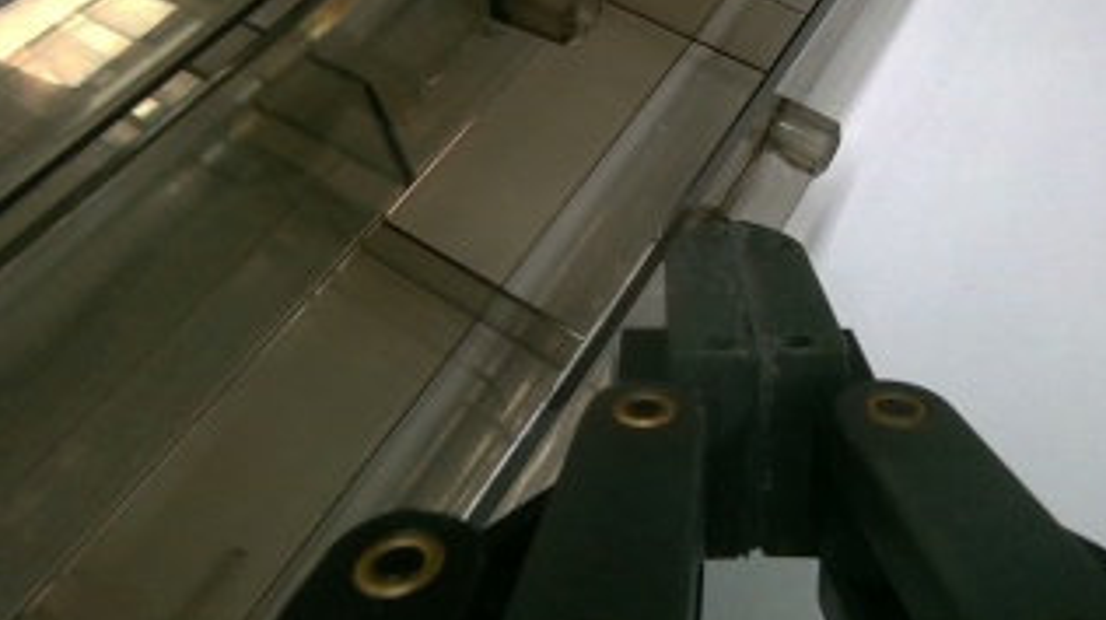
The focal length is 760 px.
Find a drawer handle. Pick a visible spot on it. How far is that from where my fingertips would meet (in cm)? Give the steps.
Where the fingertips would meet: pixel (719, 289), depth: about 11.4 cm
Drawer handle: pixel (803, 138), depth: about 11.7 cm
Forward = object depth - fingertip depth = 11.7 - 11.4 = 0.3 cm
Right of the fingertips: about 1.3 cm
Down from the fingertips: about -2.3 cm
Straight-line distance = sqrt(forward^2 + right^2 + down^2) = sqrt(0.3^2 + 1.3^2 + (-2.3)^2) = 2.7 cm
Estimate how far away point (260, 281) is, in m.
0.077
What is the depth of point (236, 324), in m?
0.076
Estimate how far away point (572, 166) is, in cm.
13.1
